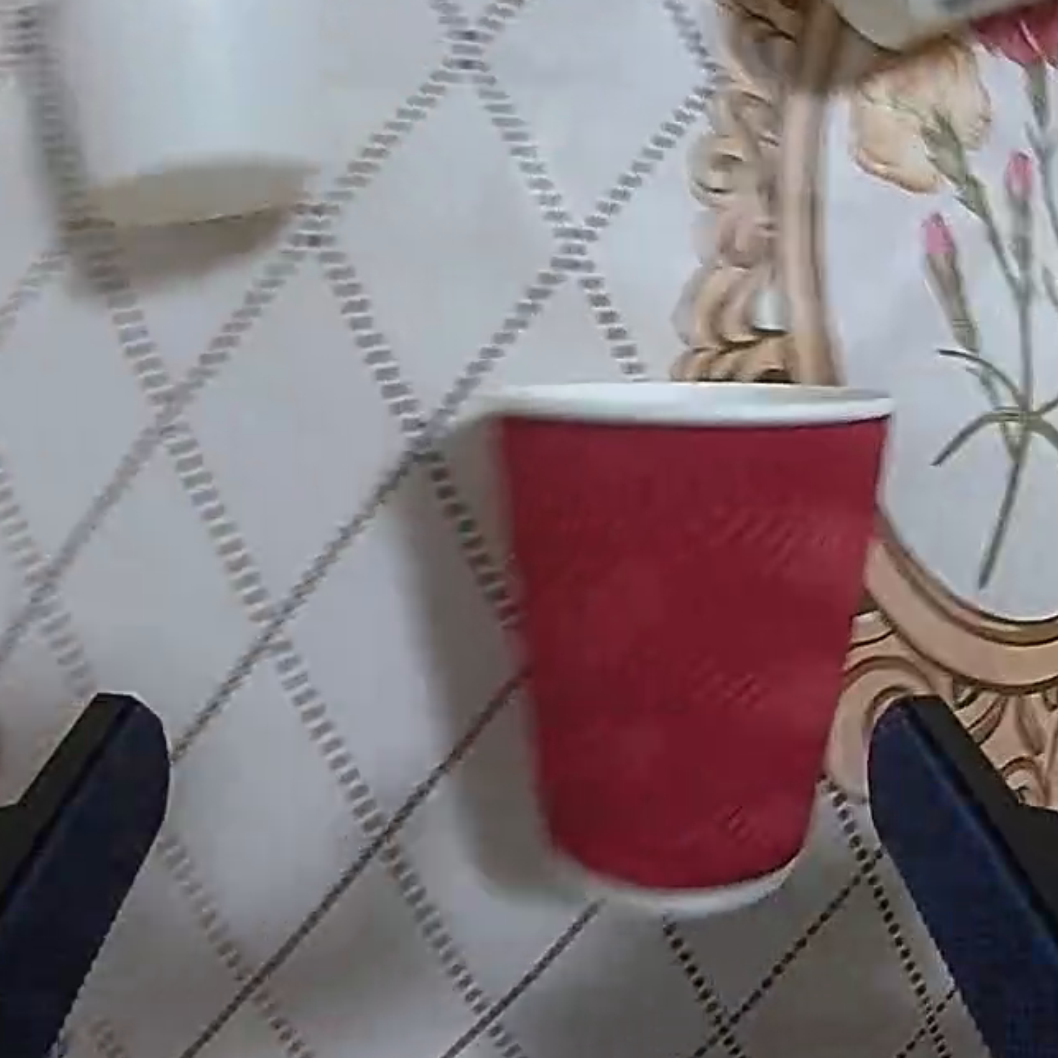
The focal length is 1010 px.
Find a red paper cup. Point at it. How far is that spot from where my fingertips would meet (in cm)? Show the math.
Where the fingertips would meet: at (510, 685), depth ~ 13.1 cm
Red paper cup: at (691, 527), depth ~ 18.0 cm
Forward = object depth - fingertip depth = 18.0 - 13.1 = 4.9 cm
Right of the fingertips ~ 3.3 cm
Down from the fingertips ~ -1.6 cm
Straight-line distance = sqrt(forward**2 + right**2 + down**2) = sqrt(4.9**2 + 3.3**2 + (-1.6)**2) = 6.1 cm
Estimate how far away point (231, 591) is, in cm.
26.1
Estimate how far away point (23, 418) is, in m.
0.263
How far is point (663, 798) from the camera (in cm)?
19.4
